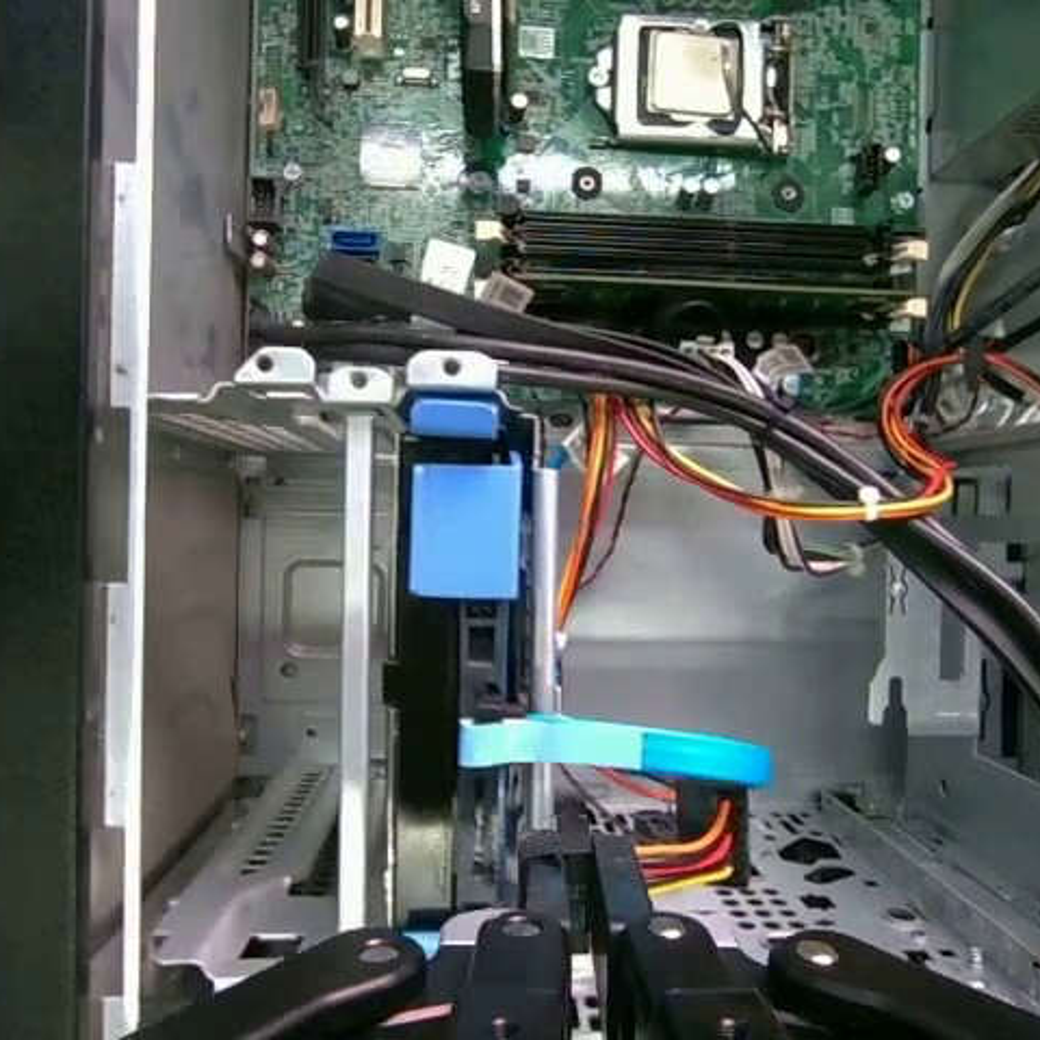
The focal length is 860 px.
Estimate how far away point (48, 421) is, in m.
0.15
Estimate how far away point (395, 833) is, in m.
0.17
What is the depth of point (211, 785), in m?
0.27
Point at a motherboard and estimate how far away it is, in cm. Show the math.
Pixel: (679, 172)
Edges: (250, 206), (919, 206)
Span in pixels = 919 - 250 = 669 px
True span ~ 24.3 cm
Distance = focal length * true span / span in pixels = 860 * 24.3 / 669 = 31.2 cm
